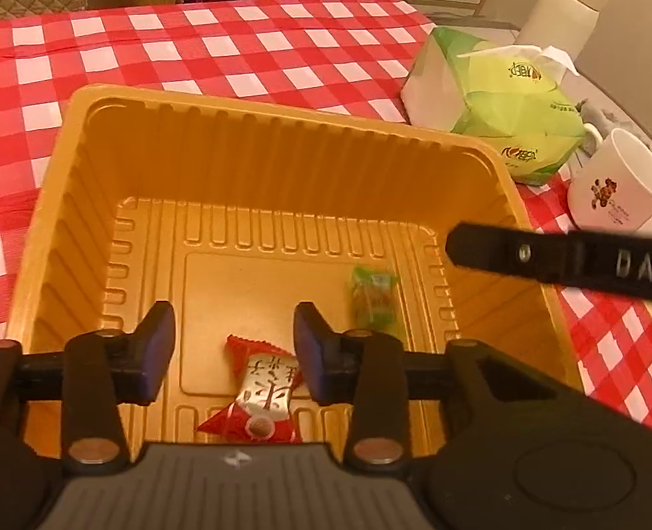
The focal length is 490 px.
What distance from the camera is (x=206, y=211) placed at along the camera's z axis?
29.0 centimetres

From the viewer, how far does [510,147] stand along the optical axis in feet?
1.160

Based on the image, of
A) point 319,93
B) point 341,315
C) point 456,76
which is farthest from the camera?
point 319,93

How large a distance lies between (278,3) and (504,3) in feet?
3.200

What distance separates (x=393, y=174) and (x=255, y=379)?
0.162 metres

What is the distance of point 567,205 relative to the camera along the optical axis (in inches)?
16.65

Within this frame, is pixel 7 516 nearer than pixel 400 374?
Yes

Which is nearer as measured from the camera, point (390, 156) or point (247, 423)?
point (247, 423)

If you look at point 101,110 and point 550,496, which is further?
point 101,110

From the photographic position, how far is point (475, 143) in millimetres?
309

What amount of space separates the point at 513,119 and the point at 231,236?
23.0 centimetres

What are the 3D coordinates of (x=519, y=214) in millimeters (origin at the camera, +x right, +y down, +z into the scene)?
(123, -27, 286)

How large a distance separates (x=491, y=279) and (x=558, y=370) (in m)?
0.077

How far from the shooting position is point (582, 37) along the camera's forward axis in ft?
1.328

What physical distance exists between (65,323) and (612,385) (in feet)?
1.233

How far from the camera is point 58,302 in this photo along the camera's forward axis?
182 mm

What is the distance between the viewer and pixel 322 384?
0.100 meters

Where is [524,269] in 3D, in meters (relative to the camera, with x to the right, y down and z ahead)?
(0.069, 0.004, 0.157)

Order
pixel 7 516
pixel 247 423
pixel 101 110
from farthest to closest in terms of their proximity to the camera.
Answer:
pixel 101 110 → pixel 247 423 → pixel 7 516

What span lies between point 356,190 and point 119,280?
15.6 cm

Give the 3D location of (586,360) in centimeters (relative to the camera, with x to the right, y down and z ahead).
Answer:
(20.2, 7.8, 32.9)

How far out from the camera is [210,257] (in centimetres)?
27.4

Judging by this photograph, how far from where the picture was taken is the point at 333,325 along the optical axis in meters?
0.278
